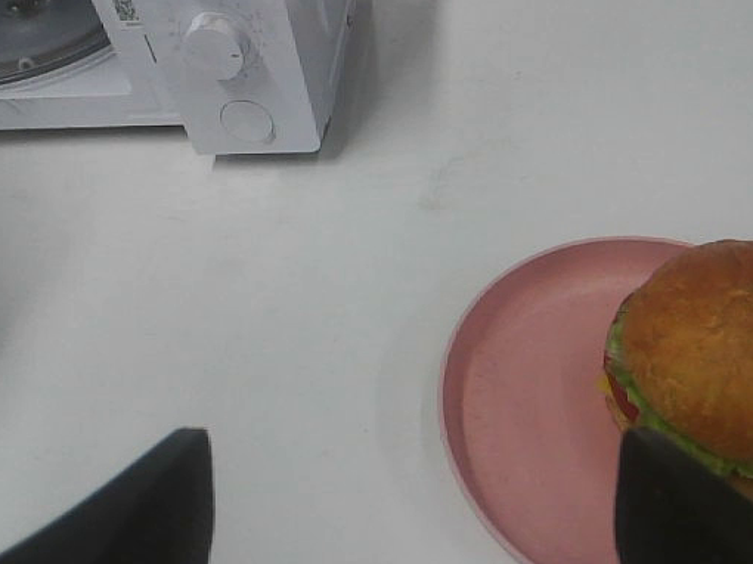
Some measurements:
Fingertips to the burger at [749, 353], what's the distance?
21.7 centimetres
